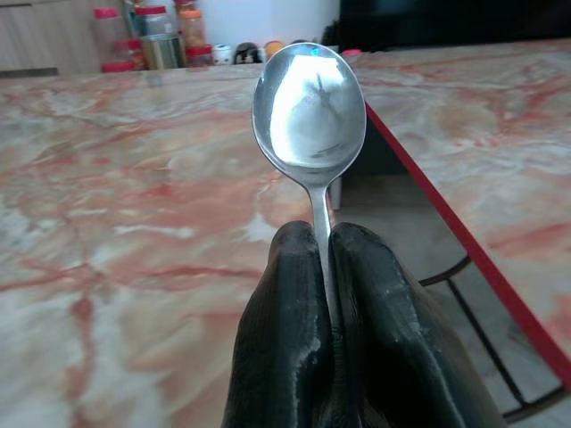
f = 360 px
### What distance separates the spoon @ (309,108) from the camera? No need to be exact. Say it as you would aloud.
thirteen centimetres

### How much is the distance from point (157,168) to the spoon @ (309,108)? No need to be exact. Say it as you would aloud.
twenty-eight centimetres

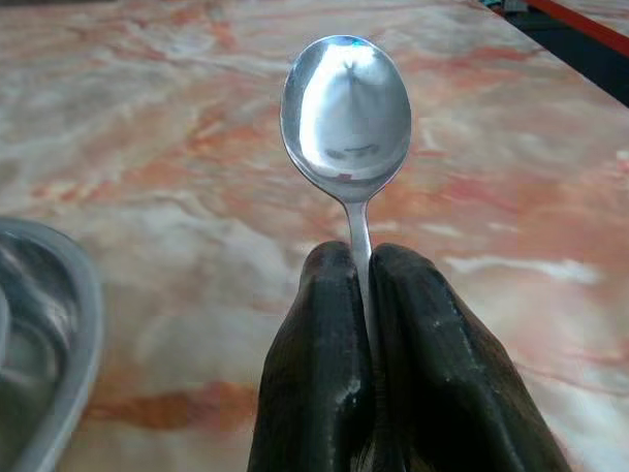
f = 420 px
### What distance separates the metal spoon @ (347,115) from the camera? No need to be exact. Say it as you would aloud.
twelve centimetres

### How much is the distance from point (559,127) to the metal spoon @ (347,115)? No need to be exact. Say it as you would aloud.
twenty-one centimetres

